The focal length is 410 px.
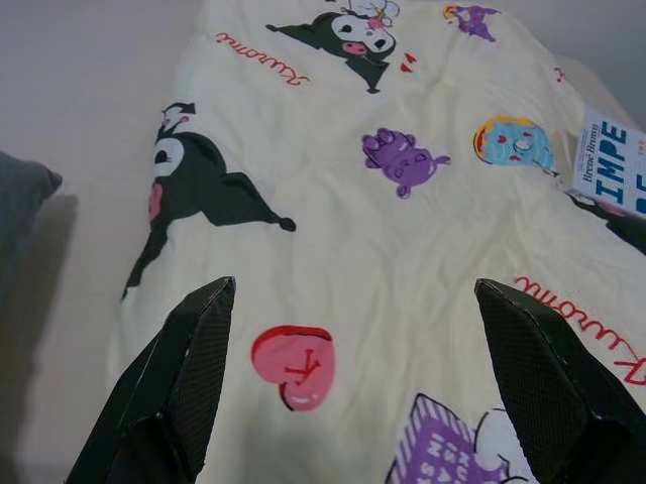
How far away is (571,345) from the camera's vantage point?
78mm

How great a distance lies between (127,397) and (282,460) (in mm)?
277

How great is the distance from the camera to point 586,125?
0.603 m

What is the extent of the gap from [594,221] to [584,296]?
129 millimetres

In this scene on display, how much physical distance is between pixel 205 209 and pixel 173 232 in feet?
0.134

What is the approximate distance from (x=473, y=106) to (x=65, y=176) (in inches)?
22.70

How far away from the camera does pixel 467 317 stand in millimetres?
408

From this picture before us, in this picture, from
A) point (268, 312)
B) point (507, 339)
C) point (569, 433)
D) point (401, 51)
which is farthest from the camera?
point (401, 51)

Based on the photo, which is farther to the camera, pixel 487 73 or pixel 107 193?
pixel 487 73

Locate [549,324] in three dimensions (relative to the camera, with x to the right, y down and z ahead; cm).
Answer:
(4.6, 1.8, 8.4)

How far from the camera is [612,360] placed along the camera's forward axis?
38.7 centimetres

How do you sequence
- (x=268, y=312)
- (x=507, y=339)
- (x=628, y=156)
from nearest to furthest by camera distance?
(x=507, y=339) → (x=268, y=312) → (x=628, y=156)

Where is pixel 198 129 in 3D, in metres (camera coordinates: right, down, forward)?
(-0.145, -0.125, 0.478)

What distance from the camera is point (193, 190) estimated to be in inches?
16.70

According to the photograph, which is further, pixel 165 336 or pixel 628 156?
pixel 628 156

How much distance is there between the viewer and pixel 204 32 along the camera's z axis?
612mm

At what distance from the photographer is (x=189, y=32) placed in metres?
0.719

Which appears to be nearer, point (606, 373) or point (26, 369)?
point (606, 373)

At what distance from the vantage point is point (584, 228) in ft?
1.648

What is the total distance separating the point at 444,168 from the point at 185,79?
362 mm

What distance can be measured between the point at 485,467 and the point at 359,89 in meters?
0.507

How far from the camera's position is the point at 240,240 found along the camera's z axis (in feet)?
1.334

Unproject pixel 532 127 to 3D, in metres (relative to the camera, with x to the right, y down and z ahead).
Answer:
(0.324, -0.170, 0.638)
